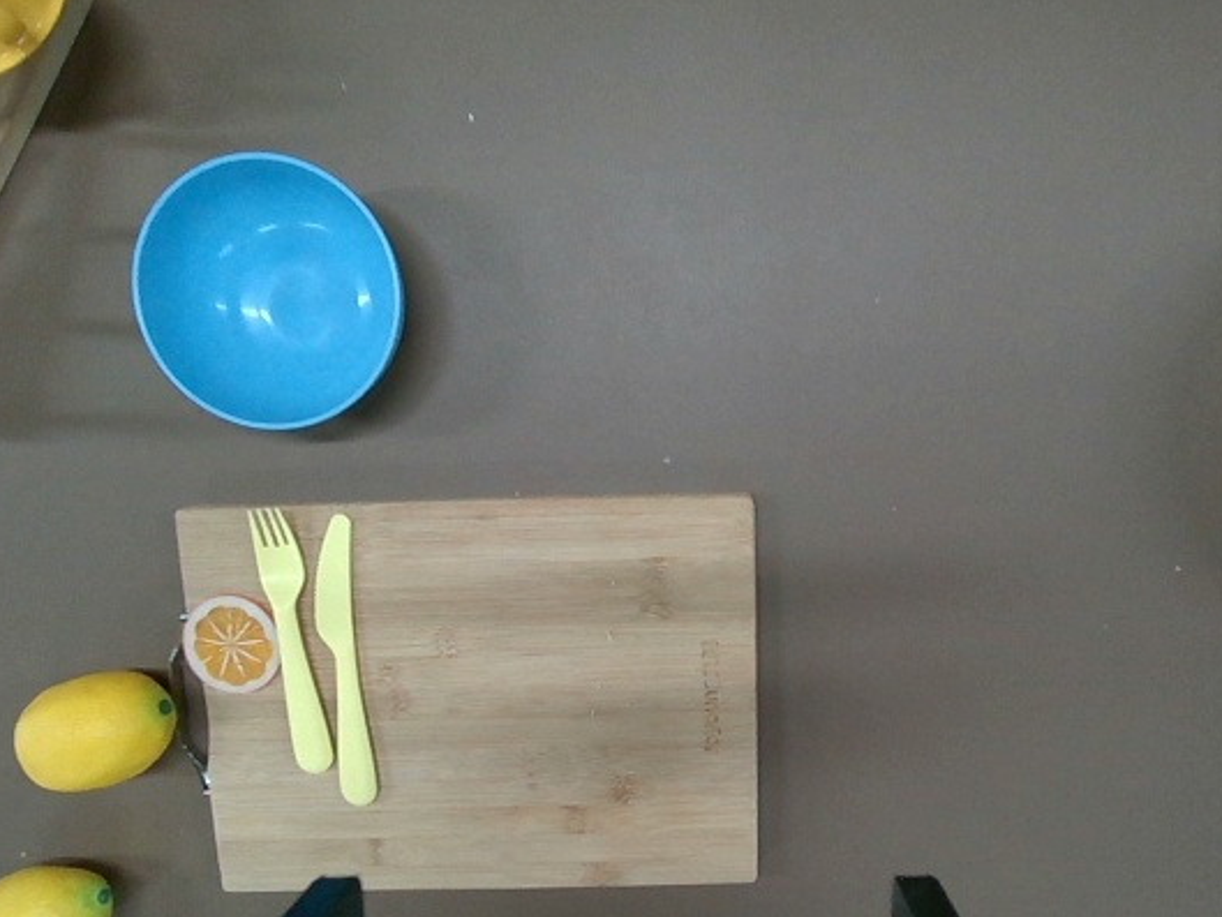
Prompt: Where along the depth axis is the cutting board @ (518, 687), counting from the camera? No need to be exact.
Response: 52 cm from the camera.

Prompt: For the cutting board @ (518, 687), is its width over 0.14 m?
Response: Yep.

